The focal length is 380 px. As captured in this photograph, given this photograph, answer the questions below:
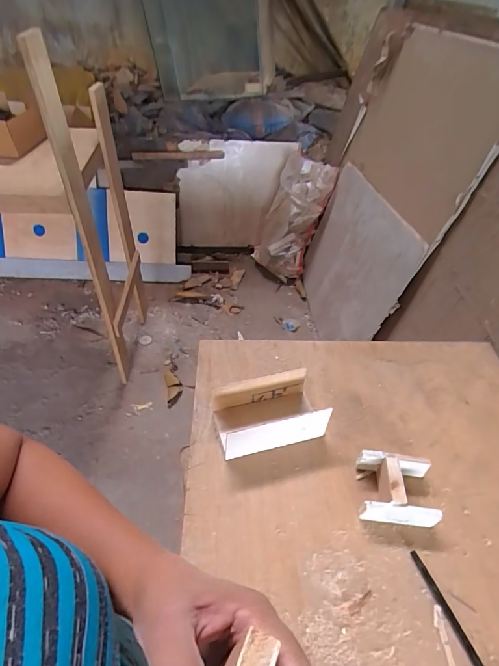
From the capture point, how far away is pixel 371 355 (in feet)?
2.146

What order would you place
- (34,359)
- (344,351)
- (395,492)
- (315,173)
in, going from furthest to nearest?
1. (315,173)
2. (34,359)
3. (344,351)
4. (395,492)

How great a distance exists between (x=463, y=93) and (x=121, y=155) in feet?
4.856

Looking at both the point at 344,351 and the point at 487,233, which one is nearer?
the point at 344,351

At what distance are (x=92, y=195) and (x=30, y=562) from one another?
1.923 meters

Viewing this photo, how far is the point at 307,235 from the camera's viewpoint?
78.26 inches

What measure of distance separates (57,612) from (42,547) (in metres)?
0.039

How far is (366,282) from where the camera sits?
1.485m

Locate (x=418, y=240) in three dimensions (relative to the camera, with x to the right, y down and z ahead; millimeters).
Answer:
(523, -284, 1174)

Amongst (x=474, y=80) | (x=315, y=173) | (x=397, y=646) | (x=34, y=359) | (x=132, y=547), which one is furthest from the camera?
(x=315, y=173)

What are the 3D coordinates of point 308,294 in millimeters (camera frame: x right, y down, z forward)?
(305, -197, 1973)

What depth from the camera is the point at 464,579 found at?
42.3 centimetres

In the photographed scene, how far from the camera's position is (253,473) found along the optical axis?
50.1 centimetres

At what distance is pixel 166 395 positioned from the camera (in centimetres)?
150.5

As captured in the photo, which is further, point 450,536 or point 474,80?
point 474,80

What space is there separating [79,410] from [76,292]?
738 millimetres

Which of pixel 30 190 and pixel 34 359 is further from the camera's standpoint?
pixel 34 359

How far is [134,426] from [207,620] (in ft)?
4.160

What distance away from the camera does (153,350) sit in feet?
5.557

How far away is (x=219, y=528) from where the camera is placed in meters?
0.449

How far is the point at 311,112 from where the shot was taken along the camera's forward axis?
2.168 m

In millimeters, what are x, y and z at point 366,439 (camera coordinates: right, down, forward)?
(168, 153, 545)

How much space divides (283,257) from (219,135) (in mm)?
686
